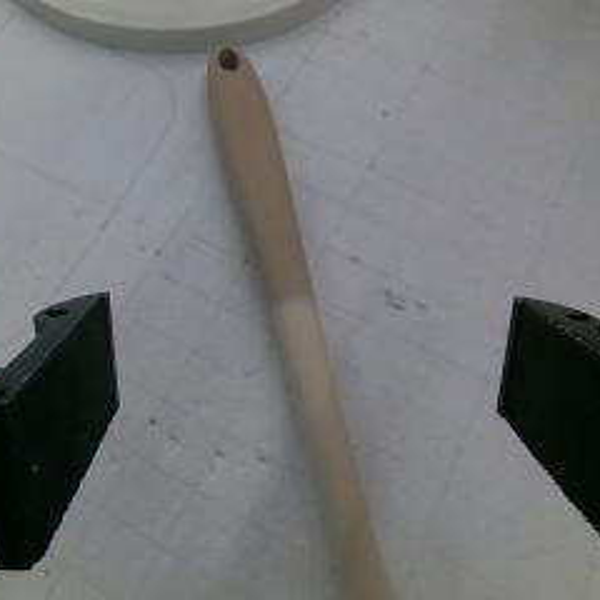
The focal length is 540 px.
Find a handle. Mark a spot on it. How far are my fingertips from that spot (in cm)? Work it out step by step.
Where the fingertips would meet: pixel (301, 336), depth ≈ 11.4 cm
Handle: pixel (263, 188), depth ≈ 19.6 cm
Forward = object depth - fingertip depth = 19.6 - 11.4 = 8.2 cm
Right of the fingertips ≈ -0.7 cm
Down from the fingertips ≈ -4.8 cm
Straight-line distance = sqrt(forward^2 + right^2 + down^2) = sqrt(8.2^2 + (-0.7)^2 + (-4.8)^2) = 9.5 cm
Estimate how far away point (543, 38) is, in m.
0.239
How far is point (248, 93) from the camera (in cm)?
21.2
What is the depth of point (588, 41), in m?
0.239
